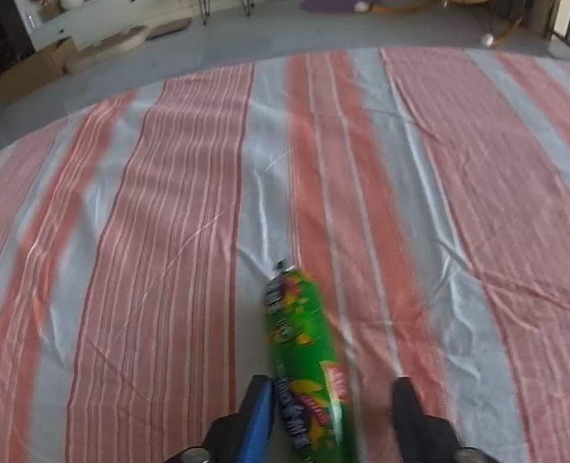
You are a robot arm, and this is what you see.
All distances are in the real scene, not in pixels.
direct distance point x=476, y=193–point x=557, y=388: 4.1 inches.
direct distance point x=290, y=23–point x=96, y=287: 71.5 inches.
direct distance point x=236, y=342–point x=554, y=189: 7.2 inches.
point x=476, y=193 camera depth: 6.7 inches.
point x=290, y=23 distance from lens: 64.5 inches.
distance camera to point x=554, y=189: 6.5 inches.
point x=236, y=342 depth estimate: 5.5 inches.
